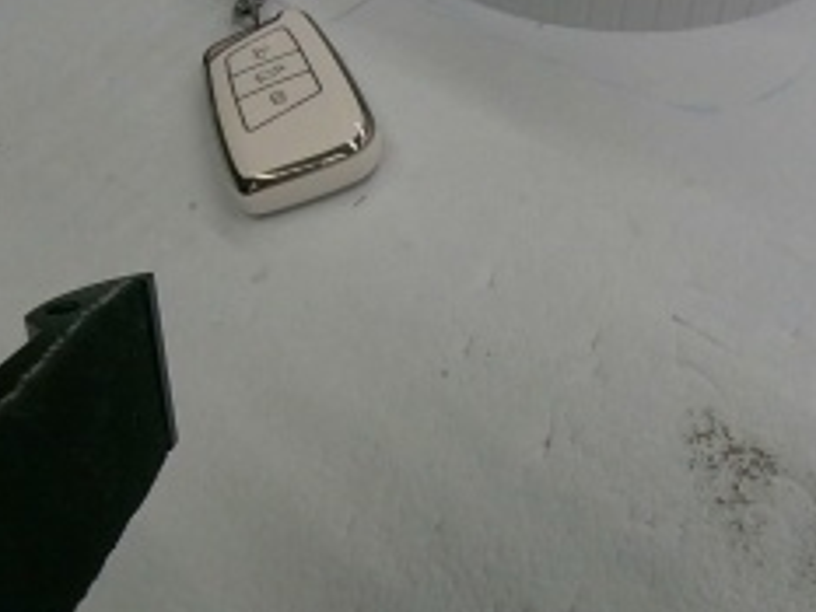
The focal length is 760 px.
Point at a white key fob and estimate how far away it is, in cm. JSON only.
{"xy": [299, 134], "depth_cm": 19.1}
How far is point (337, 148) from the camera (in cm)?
19.0
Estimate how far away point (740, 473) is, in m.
0.150
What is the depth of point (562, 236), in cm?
18.8
